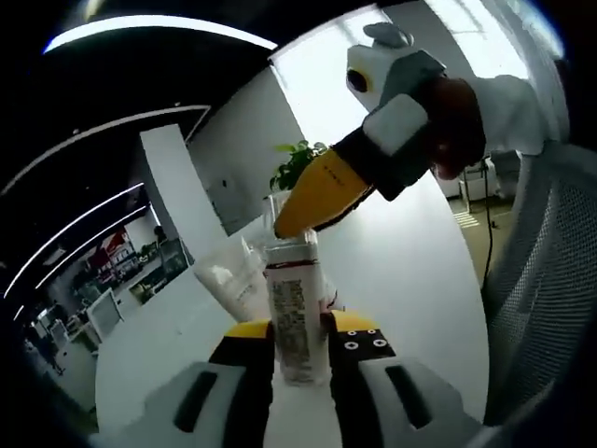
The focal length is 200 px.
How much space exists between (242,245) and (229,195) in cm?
360.9

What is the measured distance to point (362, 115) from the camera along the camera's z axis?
82.32 inches

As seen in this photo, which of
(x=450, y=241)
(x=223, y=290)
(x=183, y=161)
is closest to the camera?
(x=223, y=290)

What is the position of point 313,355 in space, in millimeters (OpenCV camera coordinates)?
(7, 73, 93)

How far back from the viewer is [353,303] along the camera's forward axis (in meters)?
0.277

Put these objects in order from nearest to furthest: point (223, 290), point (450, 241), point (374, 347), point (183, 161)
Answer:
point (374, 347)
point (223, 290)
point (450, 241)
point (183, 161)

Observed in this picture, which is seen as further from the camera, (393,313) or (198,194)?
(198,194)

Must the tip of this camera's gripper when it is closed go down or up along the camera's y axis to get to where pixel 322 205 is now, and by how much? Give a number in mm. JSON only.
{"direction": "up", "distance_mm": 59}

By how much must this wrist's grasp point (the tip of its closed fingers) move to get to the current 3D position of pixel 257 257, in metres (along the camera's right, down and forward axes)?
(-0.039, -0.020, 0.058)

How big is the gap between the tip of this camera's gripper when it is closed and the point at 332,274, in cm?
26.5

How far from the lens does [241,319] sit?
0.485 ft

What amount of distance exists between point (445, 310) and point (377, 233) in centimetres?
28.0

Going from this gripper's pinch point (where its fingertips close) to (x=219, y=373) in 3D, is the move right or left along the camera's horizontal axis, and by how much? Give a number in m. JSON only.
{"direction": "left", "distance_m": 0.026}

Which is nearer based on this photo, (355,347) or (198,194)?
(355,347)

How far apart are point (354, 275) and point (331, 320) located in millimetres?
255

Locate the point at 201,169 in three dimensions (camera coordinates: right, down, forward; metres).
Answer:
(-2.064, -1.136, 3.586)

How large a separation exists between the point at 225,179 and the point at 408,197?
134.55 inches

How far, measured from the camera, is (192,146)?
3487mm

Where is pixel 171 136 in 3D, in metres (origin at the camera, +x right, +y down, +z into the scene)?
(-2.128, -1.427, 2.454)

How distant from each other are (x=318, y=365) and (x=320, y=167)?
10.6 centimetres

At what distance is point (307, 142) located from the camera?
1.063m

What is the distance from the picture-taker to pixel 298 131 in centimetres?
248.6

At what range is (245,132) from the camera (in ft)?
9.242

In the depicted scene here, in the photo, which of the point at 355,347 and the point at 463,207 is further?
the point at 463,207

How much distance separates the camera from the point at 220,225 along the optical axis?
3060mm

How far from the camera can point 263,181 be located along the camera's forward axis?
306.1 centimetres

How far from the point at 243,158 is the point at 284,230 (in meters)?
3.280
